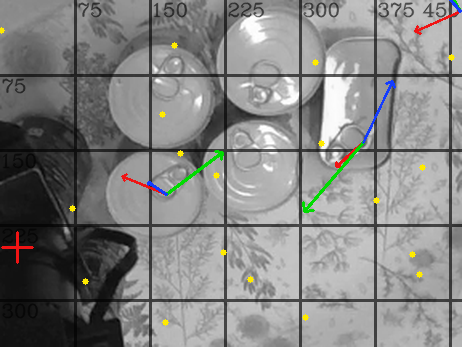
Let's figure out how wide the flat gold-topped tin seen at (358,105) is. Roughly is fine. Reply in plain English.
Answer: Side to side, the width of the flat gold-topped tin seen at (358,105) is about 6 cm.
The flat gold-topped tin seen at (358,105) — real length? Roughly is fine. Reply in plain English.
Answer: Physically, the flat gold-topped tin seen at (358,105) is about 10 cm in length.
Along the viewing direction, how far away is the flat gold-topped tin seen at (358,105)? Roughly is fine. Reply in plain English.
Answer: In camera coordinates, the flat gold-topped tin seen at (358,105) has a depth of 45 cm.
